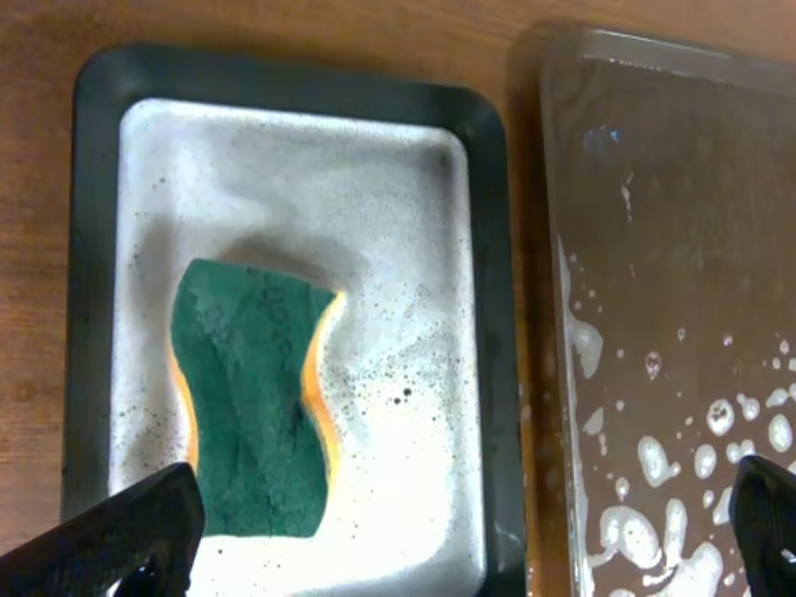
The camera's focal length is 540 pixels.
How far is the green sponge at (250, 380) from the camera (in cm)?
22.7
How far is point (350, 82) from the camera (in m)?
0.285
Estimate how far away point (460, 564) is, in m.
0.282
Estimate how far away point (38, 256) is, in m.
0.235
